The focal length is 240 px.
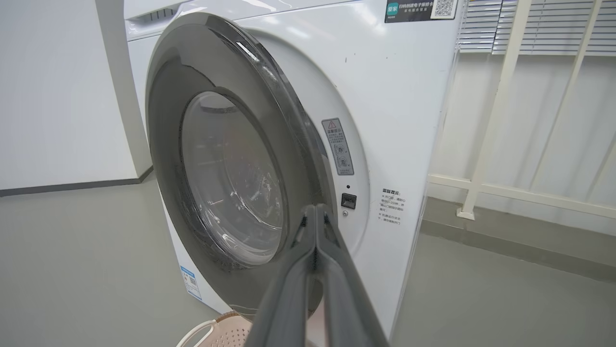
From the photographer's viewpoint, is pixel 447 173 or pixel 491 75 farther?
pixel 447 173

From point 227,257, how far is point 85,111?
1.413m

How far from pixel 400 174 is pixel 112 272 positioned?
1.020 metres

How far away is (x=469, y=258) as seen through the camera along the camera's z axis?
2.815 ft

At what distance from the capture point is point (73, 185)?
1.347 metres

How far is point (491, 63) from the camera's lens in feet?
2.770

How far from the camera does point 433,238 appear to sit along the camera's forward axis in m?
0.961

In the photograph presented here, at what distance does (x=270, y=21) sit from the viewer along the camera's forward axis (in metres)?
0.309

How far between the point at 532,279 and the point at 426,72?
949 mm

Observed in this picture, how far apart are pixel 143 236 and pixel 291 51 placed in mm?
1062

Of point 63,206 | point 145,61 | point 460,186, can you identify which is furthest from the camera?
point 63,206

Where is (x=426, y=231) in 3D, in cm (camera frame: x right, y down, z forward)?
(50.9, 24.4, 97.7)

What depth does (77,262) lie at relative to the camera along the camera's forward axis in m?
0.861

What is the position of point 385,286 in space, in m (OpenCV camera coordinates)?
(0.119, 0.166, 0.340)

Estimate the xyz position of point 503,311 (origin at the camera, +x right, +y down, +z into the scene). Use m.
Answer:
(0.578, 0.401, 0.654)

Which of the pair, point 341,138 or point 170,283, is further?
point 170,283

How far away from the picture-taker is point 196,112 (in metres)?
0.418

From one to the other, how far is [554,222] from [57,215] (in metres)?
2.334

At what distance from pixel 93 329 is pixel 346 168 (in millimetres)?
815

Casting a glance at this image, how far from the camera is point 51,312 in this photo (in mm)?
654

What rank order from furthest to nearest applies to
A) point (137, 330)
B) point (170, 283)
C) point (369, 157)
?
point (170, 283) > point (137, 330) > point (369, 157)

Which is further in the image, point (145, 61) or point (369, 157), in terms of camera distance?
point (145, 61)

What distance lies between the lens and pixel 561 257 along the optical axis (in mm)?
780
